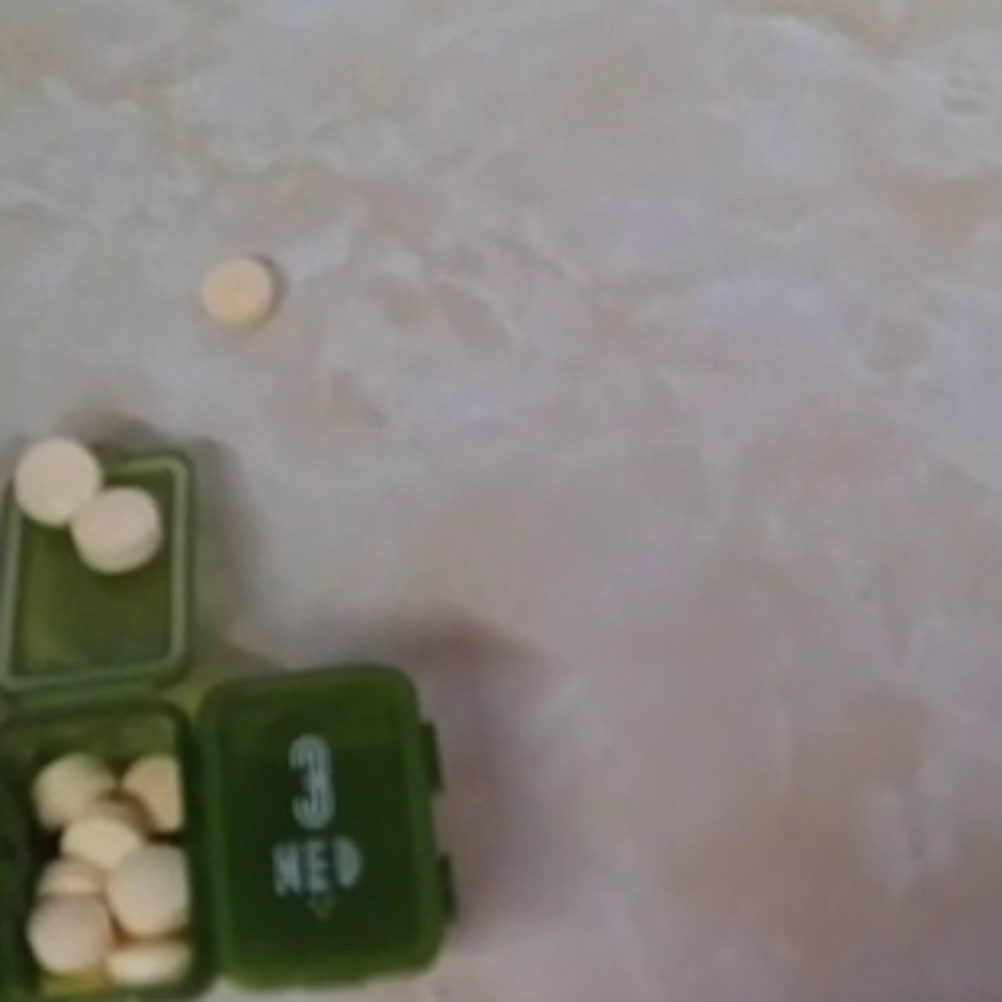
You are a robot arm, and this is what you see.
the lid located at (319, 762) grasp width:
3 cm
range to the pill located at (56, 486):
22 cm
